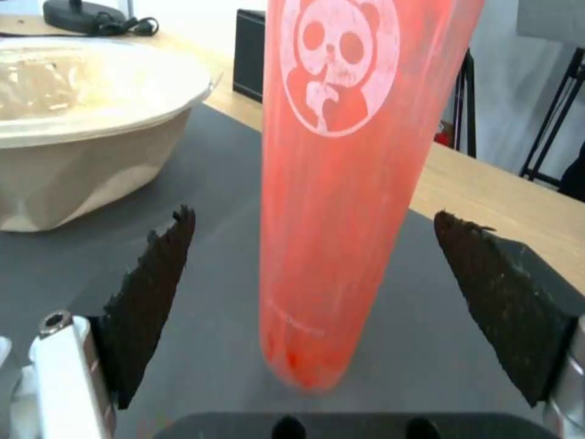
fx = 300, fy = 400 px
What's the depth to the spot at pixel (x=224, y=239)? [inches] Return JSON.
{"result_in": 8.6}
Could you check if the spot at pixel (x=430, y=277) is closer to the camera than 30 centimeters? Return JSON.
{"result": true}
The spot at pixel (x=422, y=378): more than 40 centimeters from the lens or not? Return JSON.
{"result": false}
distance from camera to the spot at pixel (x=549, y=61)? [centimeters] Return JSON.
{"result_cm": 173.8}
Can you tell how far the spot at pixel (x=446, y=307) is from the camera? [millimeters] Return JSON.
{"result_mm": 215}
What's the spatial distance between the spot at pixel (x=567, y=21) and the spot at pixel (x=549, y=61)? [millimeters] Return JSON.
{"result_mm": 828}
